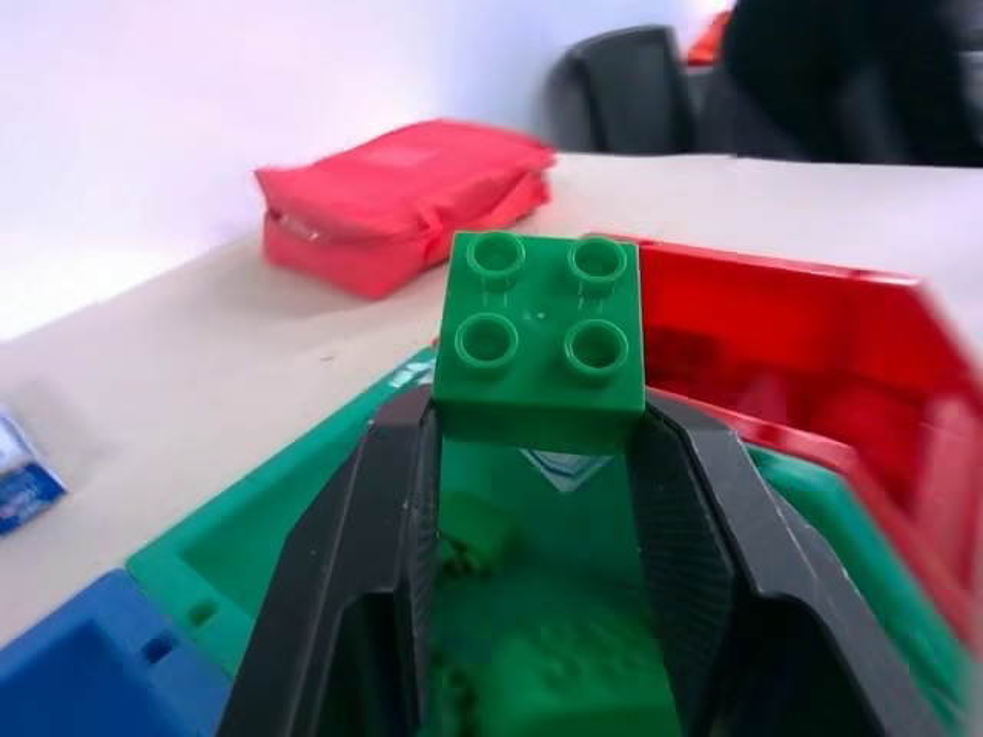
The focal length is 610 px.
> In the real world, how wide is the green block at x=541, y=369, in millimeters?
About 30 mm, judging by the image.
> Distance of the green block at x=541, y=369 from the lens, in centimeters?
Somewhere near 9 cm.
